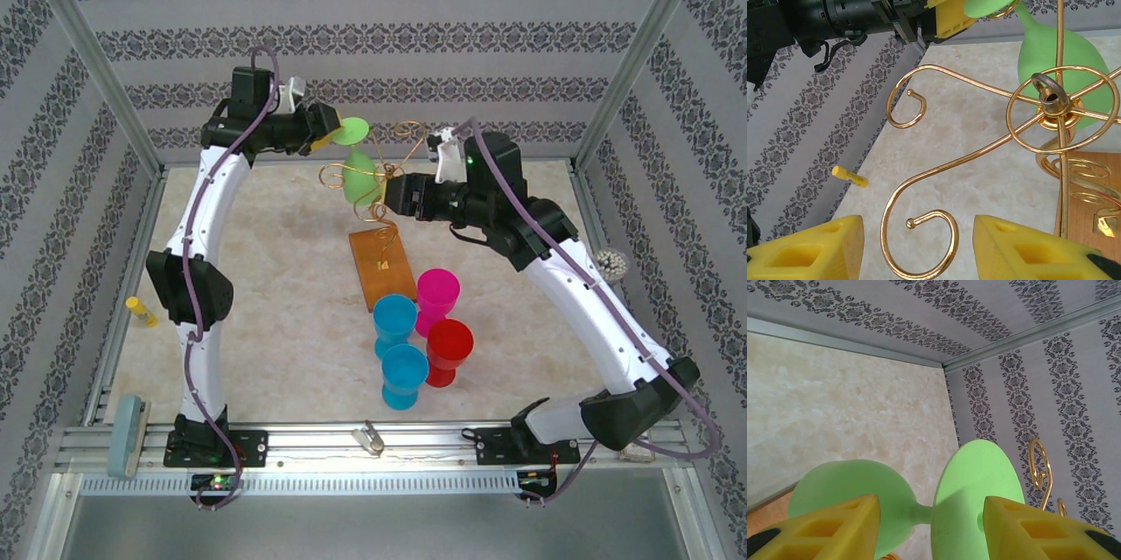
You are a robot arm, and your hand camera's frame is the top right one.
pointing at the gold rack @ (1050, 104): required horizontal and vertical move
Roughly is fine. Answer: Right 3 inches and up 1 inch.
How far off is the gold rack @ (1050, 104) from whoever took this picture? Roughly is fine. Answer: 5 inches.
